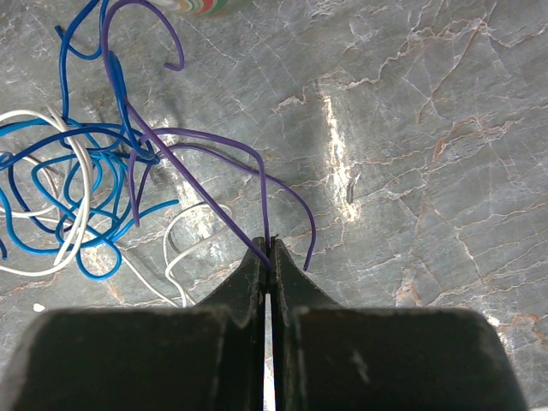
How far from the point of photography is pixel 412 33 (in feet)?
0.471

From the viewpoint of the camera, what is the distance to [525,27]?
141 millimetres

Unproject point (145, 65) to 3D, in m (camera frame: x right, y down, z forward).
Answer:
(-0.058, -0.065, 0.153)

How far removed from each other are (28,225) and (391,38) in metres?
0.210

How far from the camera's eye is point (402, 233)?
0.177 meters

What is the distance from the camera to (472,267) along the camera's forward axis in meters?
0.183

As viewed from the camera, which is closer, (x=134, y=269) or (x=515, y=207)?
(x=515, y=207)

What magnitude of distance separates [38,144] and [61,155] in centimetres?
1.1

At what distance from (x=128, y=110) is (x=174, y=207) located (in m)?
0.053

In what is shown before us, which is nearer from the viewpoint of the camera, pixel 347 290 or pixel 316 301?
pixel 316 301

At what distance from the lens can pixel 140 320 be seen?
0.110 ft

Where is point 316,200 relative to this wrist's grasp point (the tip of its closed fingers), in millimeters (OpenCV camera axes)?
(25, -21, 23)

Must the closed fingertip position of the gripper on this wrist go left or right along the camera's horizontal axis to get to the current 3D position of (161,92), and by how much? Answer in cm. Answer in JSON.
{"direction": "left", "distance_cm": 5.0}

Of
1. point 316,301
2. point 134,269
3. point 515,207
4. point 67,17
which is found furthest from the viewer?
point 134,269

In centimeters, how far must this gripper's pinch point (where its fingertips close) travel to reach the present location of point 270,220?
3.0

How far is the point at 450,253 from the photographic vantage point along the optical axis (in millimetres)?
180

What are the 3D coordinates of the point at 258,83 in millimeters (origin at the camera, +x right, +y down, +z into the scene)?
(-7, -56, 154)

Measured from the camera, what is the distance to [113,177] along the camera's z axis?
0.173m

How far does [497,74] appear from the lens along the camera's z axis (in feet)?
0.485

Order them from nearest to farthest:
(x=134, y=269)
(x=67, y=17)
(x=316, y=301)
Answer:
(x=316, y=301)
(x=67, y=17)
(x=134, y=269)

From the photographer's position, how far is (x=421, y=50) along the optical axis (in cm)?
14.6

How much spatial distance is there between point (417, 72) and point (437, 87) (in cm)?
1.2

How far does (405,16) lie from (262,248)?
0.115 metres

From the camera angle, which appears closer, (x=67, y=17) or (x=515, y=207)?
(x=67, y=17)

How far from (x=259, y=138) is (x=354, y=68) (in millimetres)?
54

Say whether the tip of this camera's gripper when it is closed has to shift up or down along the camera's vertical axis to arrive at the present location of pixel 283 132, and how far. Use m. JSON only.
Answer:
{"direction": "up", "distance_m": 0.054}

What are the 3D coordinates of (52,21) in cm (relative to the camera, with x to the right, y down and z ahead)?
(-9.8, -8.2, 14.8)
